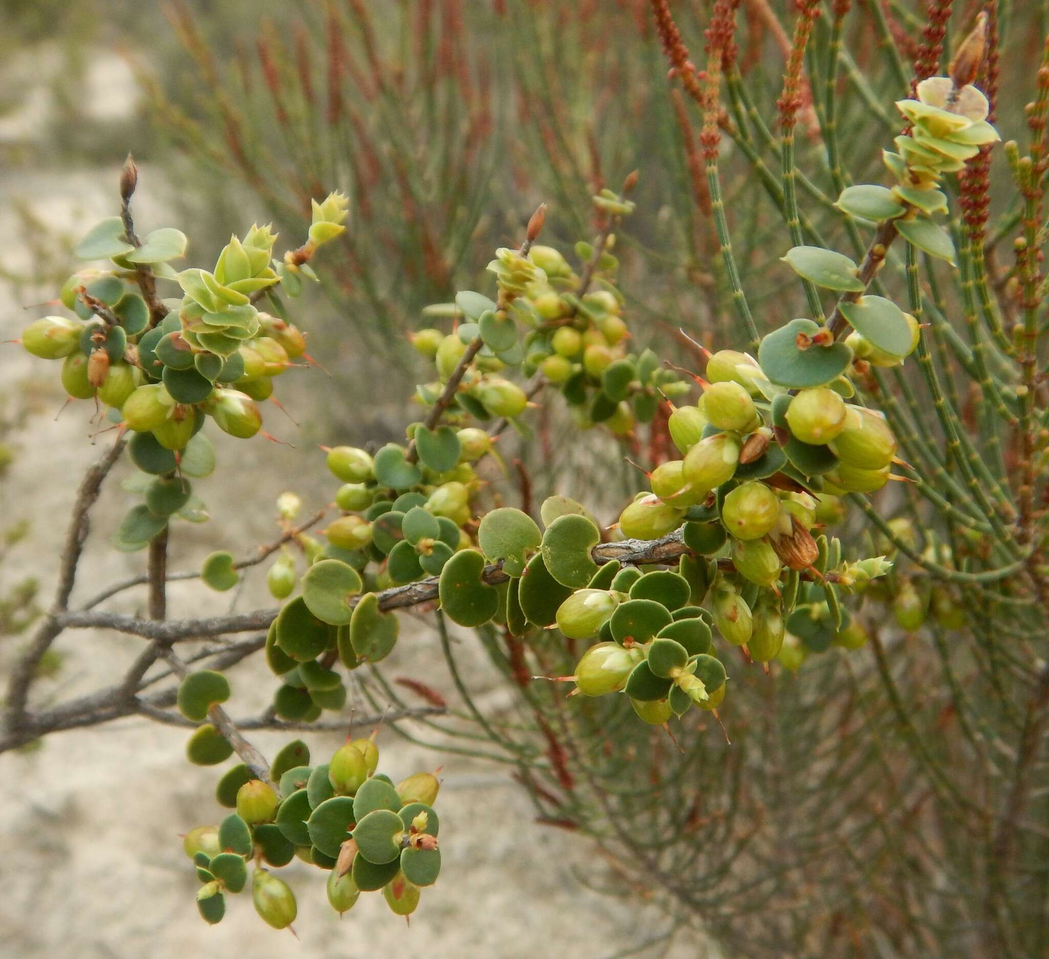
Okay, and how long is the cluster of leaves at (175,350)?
39 millimetres
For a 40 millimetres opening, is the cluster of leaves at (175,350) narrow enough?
Yes
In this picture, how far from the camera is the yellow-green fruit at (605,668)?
101 millimetres
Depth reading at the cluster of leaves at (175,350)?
111 millimetres
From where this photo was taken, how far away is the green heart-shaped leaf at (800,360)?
95 millimetres
